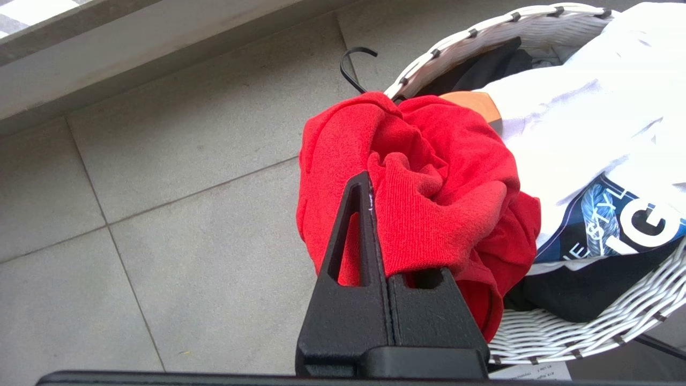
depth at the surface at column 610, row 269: 38 cm
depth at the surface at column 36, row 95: 56 cm
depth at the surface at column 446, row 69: 40 cm
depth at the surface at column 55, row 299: 75 cm
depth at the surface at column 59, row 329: 75 cm
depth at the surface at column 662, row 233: 33 cm
